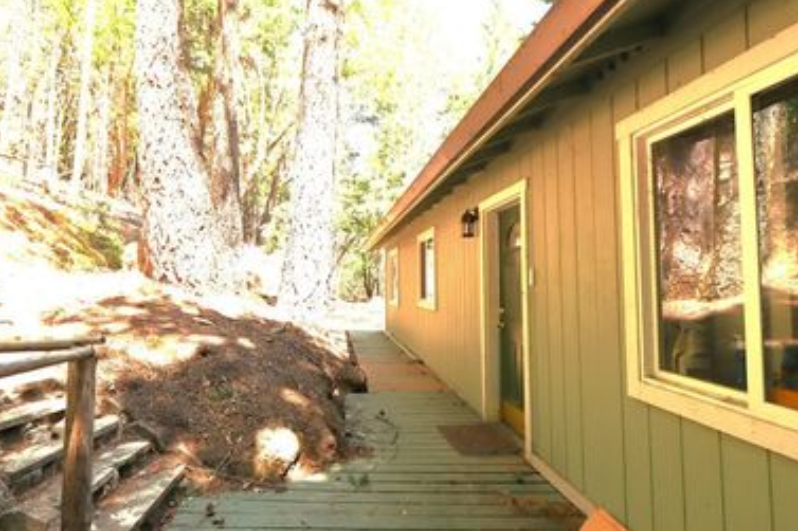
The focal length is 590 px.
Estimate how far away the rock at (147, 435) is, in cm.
387.1
